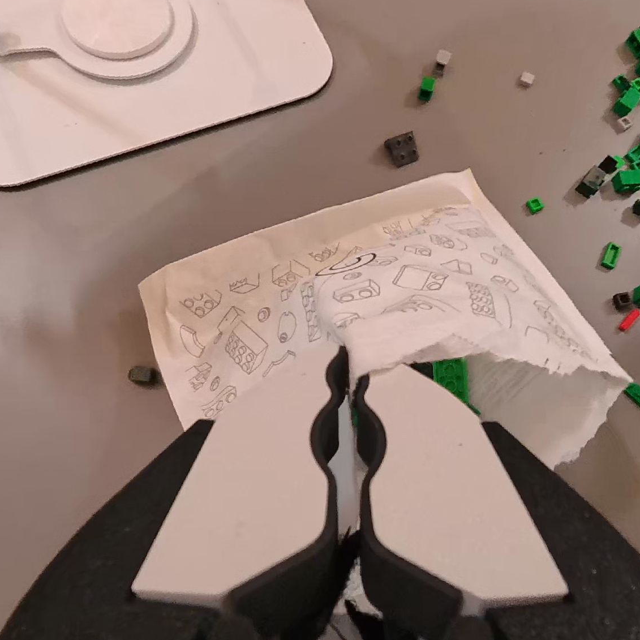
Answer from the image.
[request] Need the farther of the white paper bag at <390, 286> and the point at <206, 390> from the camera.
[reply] point at <206, 390>
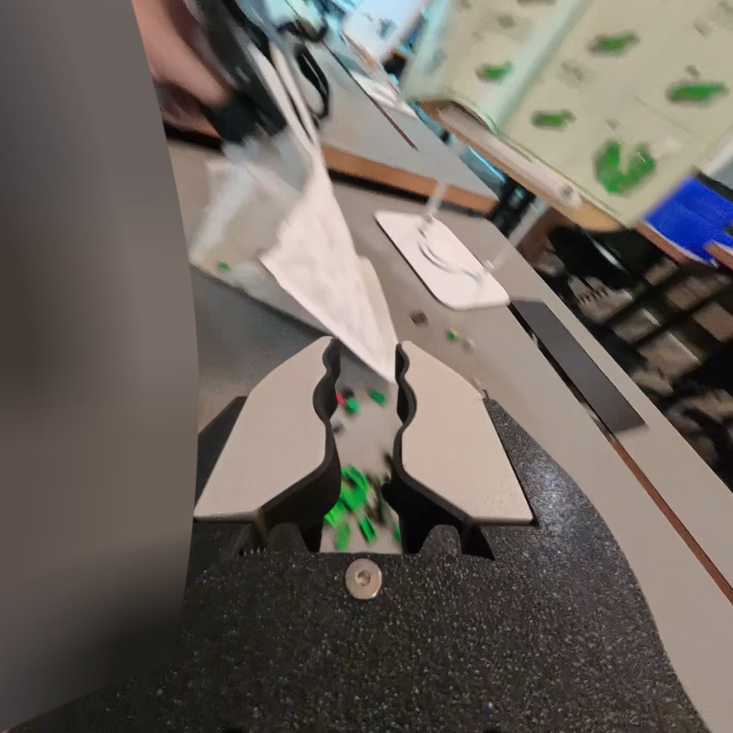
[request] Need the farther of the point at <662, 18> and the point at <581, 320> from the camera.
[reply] point at <581, 320>
